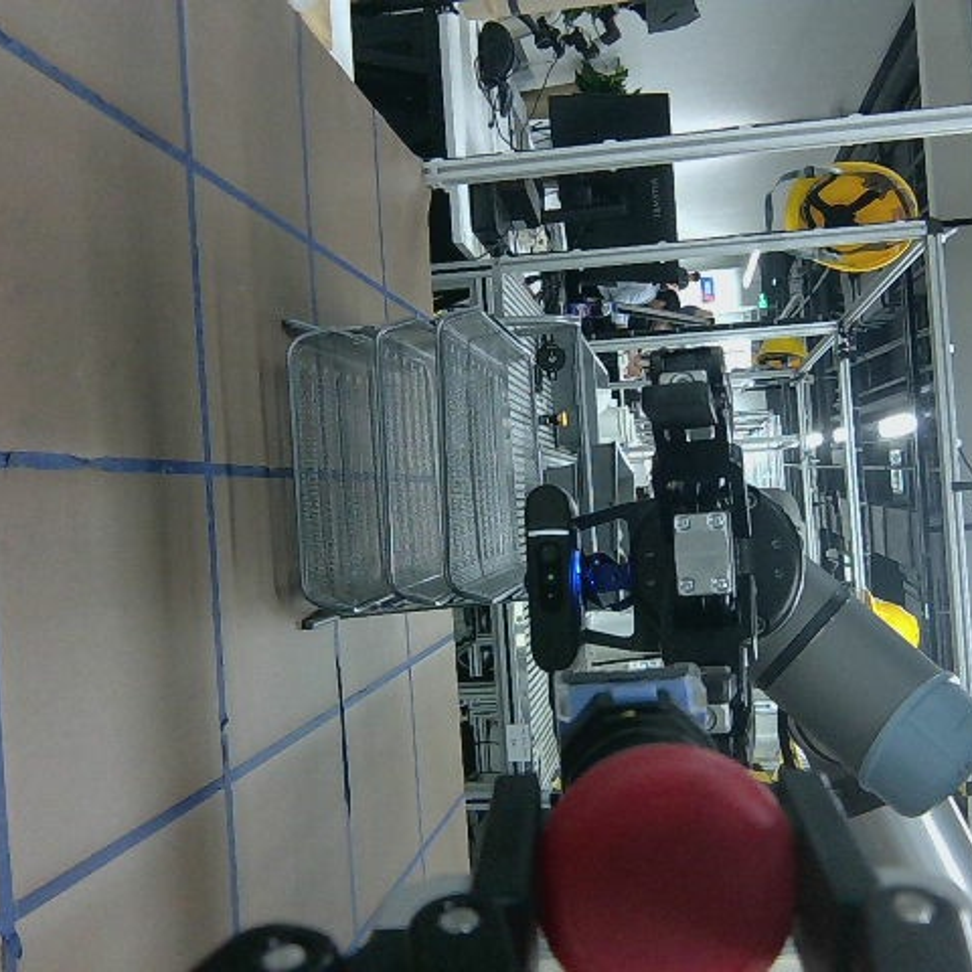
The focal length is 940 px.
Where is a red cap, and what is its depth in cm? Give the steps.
Location: (663, 863)
Opposite edges: (541, 857), (794, 857)
Apparent size = 794 - 541 = 253 px
Physical size: about 3.4 cm
Depth = focal length * physical size / apparent size = 940 * 3.4 / 253 = 12.6 cm
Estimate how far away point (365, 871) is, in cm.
100.4
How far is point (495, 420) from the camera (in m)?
1.048
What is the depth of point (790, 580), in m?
0.384
